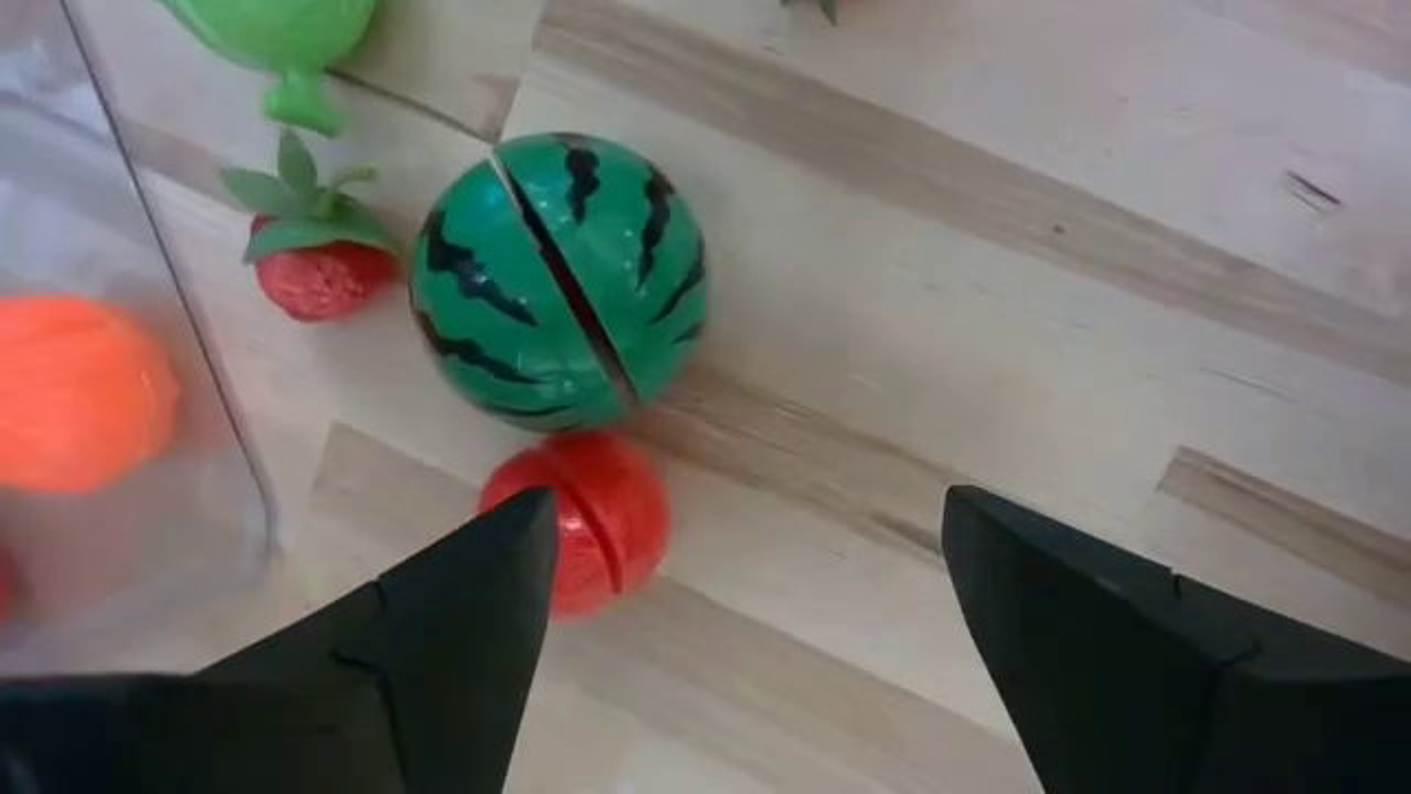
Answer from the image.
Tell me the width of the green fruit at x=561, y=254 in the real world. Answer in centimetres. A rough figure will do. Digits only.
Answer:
6
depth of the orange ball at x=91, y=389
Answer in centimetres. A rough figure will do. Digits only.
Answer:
18
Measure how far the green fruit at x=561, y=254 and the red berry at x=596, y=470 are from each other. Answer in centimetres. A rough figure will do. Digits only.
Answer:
5
